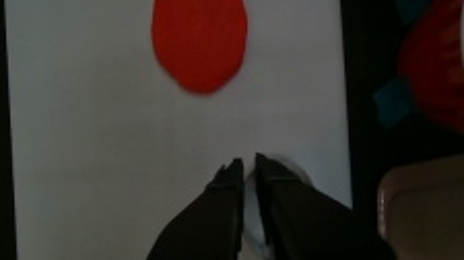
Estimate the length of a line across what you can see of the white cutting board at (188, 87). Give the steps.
Physical size ≈ 26.8 cm
Edges: (12, 96), (343, 80)
Size in the image = √((343 − 12)² + (96 − 80)²) = 331 px
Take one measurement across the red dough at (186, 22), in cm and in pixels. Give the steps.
Physical size ≈ 7.4 cm
Edges: (153, 22), (246, 22)
Size in the image = 246 − 153 = 93 px
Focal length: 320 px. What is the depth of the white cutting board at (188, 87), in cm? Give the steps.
Distance from the camera = focal length × physical size ÷ size in the image = 320 × 26.8 ÷ 331 = 25.9 cm
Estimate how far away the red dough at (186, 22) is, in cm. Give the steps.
Distance from the camera = focal length × physical size ÷ size in the image = 320 × 7.4 ÷ 93 = 25.5 cm
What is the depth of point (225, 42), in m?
0.252
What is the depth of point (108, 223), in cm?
25.4
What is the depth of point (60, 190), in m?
0.257
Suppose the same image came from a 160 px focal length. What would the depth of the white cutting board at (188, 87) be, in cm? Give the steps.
Distance from the camera = focal length × physical size ÷ size in the image = 160 × 26.8 ÷ 331 = 13.0 cm
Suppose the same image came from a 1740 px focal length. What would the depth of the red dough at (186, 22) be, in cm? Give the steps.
Distance from the camera = focal length × physical size ÷ size in the image = 1740 × 7.4 ÷ 93 = 138.5 cm
